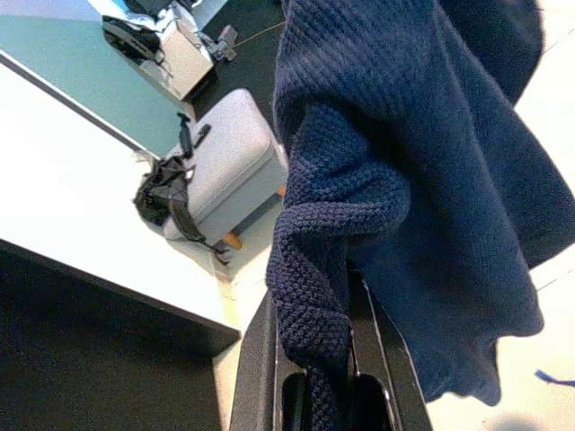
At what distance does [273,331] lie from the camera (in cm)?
7.0

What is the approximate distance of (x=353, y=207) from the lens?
7.0cm

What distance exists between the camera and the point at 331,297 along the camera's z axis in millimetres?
69

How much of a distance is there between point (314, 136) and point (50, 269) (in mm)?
1030

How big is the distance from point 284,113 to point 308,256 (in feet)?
0.096

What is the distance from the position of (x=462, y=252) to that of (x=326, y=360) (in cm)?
5.2

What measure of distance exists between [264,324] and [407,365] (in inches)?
1.10

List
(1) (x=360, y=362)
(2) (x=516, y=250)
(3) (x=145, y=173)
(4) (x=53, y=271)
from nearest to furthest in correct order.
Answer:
(1) (x=360, y=362), (2) (x=516, y=250), (4) (x=53, y=271), (3) (x=145, y=173)

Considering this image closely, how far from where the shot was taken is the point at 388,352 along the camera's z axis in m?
0.069

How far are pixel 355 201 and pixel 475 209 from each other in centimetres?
3.4

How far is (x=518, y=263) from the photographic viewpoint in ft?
0.339

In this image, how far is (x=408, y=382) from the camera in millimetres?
64

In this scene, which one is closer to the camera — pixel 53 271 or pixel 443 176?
pixel 443 176

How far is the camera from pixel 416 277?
108mm

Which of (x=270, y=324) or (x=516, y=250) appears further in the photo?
(x=516, y=250)

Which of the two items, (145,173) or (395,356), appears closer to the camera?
(395,356)

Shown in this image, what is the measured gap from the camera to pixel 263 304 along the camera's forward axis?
0.076 meters

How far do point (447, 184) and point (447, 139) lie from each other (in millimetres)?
11

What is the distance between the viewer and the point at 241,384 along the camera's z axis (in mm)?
68

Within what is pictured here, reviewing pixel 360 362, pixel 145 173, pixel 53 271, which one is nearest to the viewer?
pixel 360 362

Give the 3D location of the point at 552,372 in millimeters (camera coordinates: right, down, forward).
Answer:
(539, 325, 746)

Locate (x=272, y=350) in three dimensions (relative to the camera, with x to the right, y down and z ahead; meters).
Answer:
(-0.003, 0.026, 0.068)

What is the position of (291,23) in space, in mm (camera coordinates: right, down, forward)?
(0, -38, 72)
